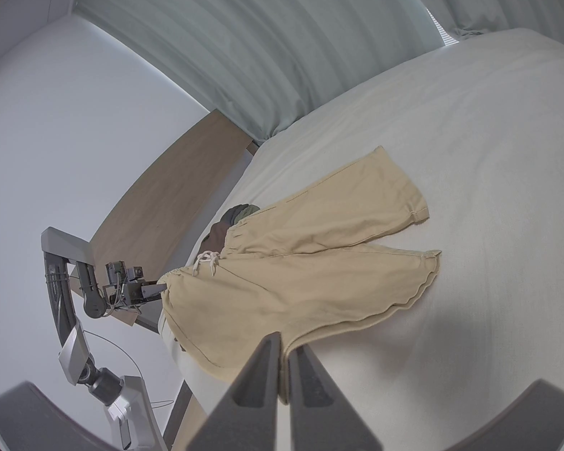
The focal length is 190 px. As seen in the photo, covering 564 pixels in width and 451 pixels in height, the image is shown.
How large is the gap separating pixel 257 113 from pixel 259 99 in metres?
0.110

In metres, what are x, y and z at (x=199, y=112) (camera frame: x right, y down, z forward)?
(-0.627, -0.872, 1.244)

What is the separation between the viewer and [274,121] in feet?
4.192

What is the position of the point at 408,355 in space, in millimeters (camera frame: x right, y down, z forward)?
(132, 131, 141)

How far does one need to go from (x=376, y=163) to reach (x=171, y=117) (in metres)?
1.362

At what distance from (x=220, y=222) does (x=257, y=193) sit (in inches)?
7.44

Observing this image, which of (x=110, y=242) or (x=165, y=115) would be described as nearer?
(x=110, y=242)

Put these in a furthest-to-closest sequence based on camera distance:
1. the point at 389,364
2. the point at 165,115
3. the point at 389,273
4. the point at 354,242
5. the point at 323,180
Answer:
1. the point at 165,115
2. the point at 323,180
3. the point at 354,242
4. the point at 389,273
5. the point at 389,364

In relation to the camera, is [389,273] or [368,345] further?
[389,273]

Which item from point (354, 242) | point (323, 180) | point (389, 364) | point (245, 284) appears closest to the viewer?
point (389, 364)

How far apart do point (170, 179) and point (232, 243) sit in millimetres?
780

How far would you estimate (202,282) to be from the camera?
13.61 inches

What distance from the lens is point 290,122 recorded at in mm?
1231

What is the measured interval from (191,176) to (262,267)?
3.231 feet

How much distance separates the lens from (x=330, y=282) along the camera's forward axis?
0.240 meters

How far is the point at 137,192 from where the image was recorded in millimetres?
854

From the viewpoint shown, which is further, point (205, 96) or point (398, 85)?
point (205, 96)

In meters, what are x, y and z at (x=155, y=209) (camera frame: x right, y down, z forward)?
(-0.687, -0.095, 0.899)

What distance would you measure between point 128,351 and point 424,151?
55.40 inches

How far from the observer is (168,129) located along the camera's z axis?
1060mm

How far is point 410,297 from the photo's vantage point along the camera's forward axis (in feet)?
0.515

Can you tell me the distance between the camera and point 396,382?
0.431 ft

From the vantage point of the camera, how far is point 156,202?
91.0 centimetres
